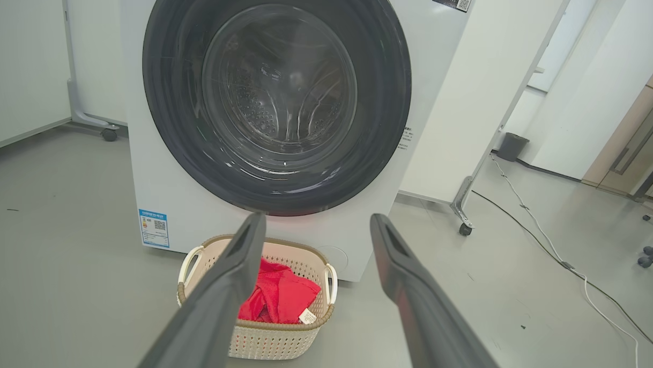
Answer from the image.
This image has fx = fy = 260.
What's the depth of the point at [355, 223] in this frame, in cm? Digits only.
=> 60.0
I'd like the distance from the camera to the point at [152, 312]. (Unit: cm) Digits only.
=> 48.0
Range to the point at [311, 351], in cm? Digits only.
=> 52.8
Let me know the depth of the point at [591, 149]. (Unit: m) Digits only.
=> 2.382
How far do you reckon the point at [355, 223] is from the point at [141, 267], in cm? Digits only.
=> 48.6
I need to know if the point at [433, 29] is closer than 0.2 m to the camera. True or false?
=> False
